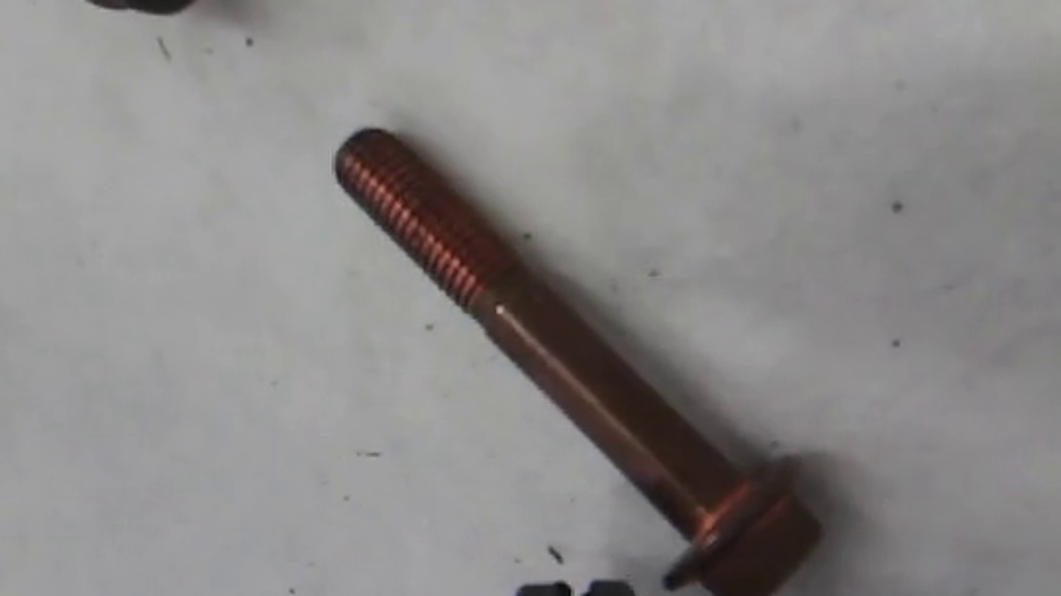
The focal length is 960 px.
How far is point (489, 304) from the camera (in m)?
0.113
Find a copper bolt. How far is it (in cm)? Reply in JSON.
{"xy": [575, 373], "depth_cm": 11.0}
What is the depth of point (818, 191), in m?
0.101
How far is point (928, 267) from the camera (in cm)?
9.8
